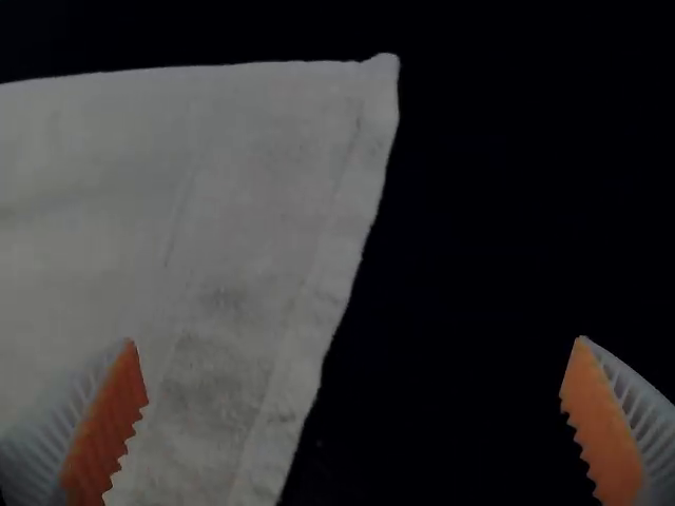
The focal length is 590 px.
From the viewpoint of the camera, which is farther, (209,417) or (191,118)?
(191,118)

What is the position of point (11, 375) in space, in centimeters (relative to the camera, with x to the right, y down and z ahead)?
(-17.4, 5.8, 25.0)

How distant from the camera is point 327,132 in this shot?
241 millimetres

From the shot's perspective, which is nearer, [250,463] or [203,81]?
[250,463]

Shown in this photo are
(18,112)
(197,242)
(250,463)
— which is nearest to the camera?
(250,463)

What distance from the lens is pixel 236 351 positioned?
0.22 meters

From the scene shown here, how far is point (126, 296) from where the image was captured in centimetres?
24.5

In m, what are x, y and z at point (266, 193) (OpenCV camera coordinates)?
(-0.033, -0.029, 0.239)

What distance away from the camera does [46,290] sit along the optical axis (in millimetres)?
263

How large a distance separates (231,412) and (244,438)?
0.036 ft

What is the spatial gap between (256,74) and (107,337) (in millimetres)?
142

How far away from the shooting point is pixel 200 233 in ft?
0.80

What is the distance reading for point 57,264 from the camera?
26.6 cm

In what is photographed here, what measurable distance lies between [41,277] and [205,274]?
107 millimetres

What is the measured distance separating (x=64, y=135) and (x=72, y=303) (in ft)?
0.36

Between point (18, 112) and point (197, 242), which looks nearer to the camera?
point (197, 242)

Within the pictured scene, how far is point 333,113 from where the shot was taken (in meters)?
0.24

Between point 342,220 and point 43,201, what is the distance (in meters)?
0.18

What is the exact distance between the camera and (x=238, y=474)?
0.20 meters

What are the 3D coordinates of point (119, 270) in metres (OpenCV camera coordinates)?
(-0.104, 0.003, 0.251)

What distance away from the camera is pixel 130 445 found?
0.22 m

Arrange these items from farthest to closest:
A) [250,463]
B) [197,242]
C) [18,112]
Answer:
[18,112]
[197,242]
[250,463]

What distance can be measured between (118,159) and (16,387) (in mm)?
131
